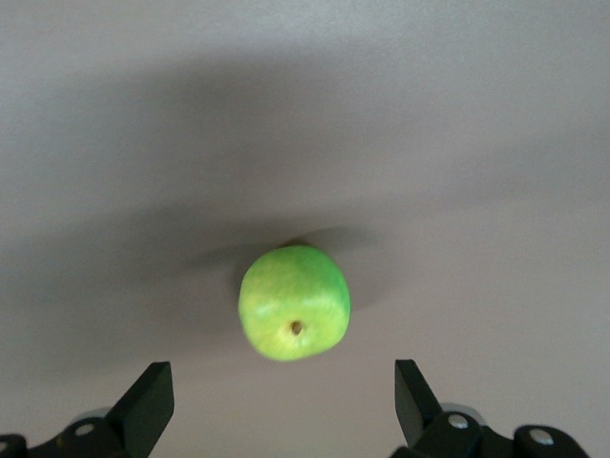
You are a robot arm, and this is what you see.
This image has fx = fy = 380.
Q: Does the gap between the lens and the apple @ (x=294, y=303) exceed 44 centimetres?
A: No.
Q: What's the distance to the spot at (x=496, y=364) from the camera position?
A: 37.5 centimetres.
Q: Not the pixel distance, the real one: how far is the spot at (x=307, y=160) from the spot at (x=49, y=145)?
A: 18.3 centimetres.
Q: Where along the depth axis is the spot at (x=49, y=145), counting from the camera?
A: 26.6 centimetres.
